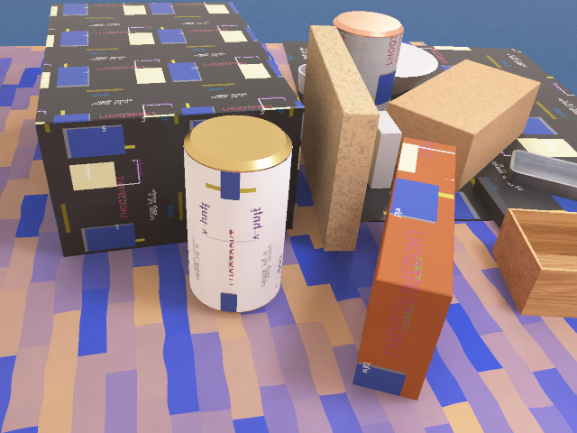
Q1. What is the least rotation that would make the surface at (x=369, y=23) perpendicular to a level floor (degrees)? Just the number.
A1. 90

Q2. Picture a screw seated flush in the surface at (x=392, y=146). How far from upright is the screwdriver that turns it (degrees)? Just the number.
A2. 90

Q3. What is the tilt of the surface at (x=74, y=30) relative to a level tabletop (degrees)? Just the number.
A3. 0

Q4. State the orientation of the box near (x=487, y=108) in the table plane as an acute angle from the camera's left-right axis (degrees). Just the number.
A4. 51

